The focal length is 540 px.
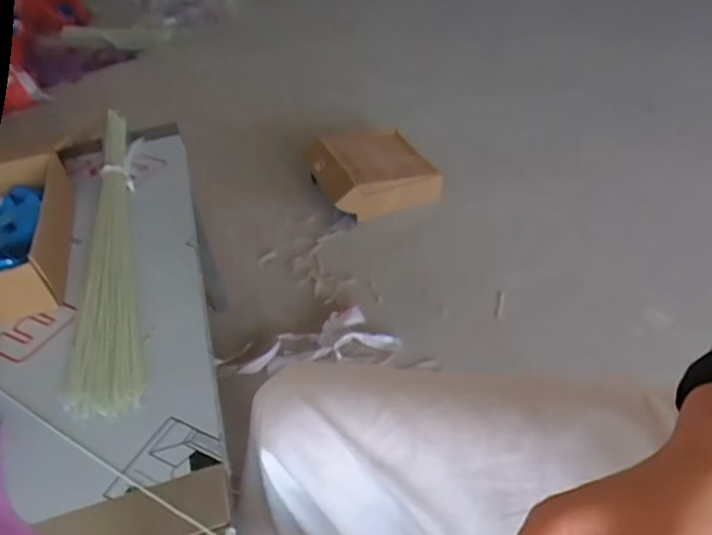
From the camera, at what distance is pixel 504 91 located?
101.1cm

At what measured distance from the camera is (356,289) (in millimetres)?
1350

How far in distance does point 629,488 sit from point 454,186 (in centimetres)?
146.2

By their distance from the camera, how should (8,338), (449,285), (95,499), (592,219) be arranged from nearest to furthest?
1. (95,499)
2. (8,338)
3. (592,219)
4. (449,285)

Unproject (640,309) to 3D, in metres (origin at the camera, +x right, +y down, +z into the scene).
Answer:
(0.703, 0.104, 1.337)

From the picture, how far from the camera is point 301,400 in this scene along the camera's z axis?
1.560ft

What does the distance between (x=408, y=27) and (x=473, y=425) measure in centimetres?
83.6

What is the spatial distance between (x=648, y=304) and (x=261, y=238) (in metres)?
1.064

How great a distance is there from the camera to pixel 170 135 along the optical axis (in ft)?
3.349

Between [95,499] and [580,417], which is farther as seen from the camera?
[95,499]

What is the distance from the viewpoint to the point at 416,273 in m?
1.759

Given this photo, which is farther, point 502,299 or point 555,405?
point 502,299

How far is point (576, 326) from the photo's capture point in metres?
1.332

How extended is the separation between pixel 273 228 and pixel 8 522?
1.220m

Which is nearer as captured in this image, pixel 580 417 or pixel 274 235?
pixel 580 417

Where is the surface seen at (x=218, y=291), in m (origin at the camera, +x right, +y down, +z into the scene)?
(-0.355, 0.063, 1.395)

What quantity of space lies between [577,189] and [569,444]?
1177mm

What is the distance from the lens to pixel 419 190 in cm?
162.2

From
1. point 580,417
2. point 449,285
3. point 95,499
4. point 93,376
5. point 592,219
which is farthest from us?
point 449,285

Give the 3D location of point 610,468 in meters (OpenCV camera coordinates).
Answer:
(0.187, 0.147, 0.396)

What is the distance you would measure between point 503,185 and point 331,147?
1.932ft

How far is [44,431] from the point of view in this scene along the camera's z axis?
1.784ft

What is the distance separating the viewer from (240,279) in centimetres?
143.0
